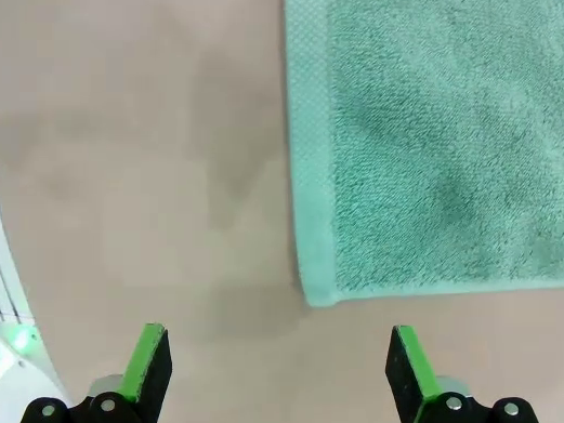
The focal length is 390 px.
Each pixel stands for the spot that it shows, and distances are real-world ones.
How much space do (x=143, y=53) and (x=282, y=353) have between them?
0.523 feet

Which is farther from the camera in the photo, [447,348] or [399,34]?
[447,348]

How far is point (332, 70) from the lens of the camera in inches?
5.64

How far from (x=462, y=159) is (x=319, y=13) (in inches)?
3.31

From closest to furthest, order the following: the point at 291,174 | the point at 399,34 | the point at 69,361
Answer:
the point at 399,34 < the point at 291,174 < the point at 69,361

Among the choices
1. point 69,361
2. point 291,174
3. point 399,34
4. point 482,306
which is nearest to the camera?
point 399,34

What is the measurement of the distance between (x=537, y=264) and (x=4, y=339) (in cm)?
53.1

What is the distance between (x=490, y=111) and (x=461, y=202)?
4.2 cm

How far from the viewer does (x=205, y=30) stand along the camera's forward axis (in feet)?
0.455

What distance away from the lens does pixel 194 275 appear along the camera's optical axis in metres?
0.180

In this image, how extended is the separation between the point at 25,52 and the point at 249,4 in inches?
4.08

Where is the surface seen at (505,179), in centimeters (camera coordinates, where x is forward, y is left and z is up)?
(15.7, -10.0, 1.5)

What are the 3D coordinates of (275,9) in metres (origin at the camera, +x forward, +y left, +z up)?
(0.135, 0.002, 0.077)

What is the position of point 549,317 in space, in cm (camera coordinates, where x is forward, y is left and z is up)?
(18.8, -15.8, -6.2)

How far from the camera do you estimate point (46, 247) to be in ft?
0.584

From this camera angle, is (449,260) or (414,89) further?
(449,260)

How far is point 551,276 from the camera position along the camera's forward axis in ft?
0.578

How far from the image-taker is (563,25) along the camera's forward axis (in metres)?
0.127

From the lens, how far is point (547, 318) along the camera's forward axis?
18.8 cm

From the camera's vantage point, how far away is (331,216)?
16.6 centimetres

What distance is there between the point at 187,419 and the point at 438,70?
0.243 m

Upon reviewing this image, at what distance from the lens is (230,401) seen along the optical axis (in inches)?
8.47

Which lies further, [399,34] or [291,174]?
[291,174]
